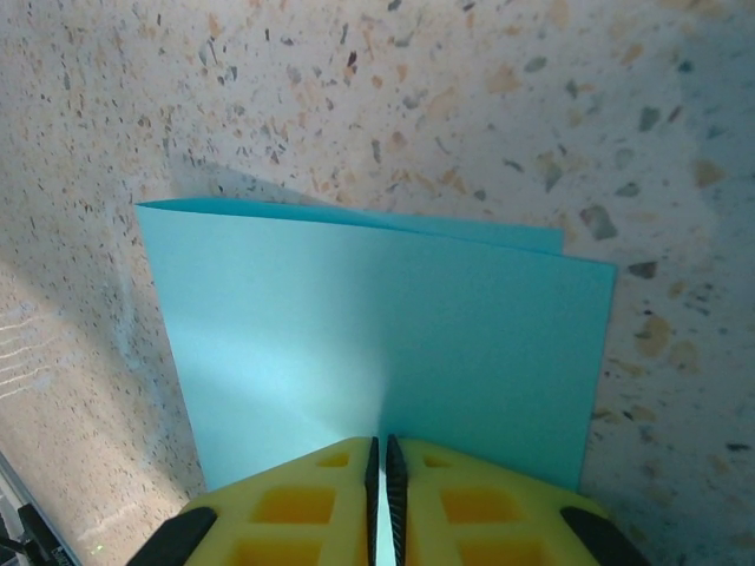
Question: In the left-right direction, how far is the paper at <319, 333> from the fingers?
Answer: 0.013 meters left.

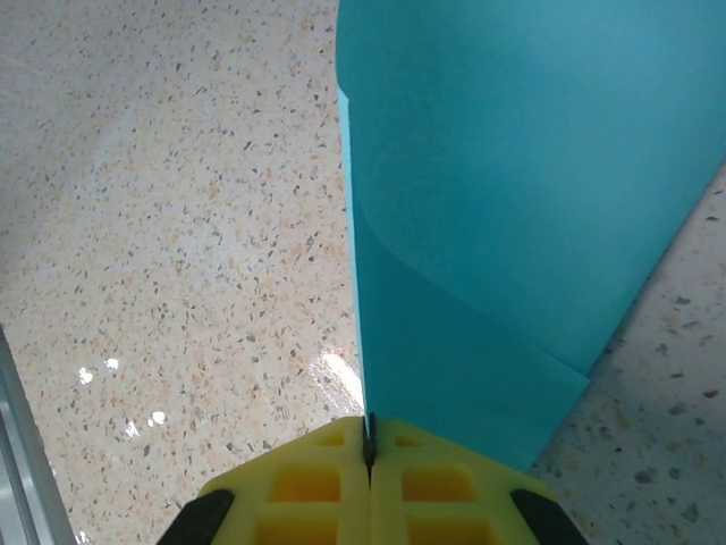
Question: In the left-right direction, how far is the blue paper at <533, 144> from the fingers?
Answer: 0.042 meters right.

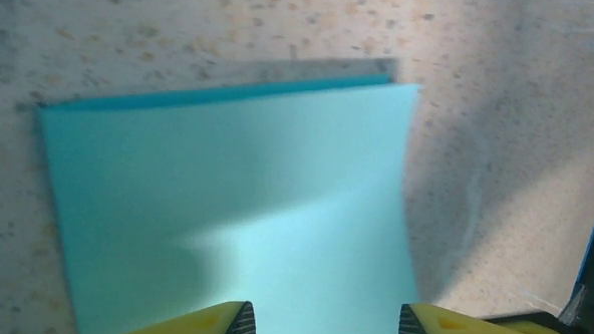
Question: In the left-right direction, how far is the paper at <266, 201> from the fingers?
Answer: 0.016 meters left.

